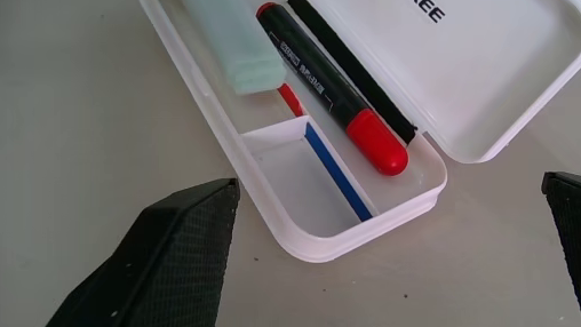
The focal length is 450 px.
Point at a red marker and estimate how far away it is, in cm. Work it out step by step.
Pixel: (301, 54)
Edges: (320, 99), (343, 79)
Size in pixels = √((343 − 320)² + (99 − 79)²) = 30 px
True size ≈ 1.6 cm
Depth = focal length × true size ÷ size in pixels = 450 × 1.6 ÷ 30 = 24.0 cm
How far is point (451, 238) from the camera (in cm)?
21.8
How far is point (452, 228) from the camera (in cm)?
22.1
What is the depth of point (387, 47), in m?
0.26
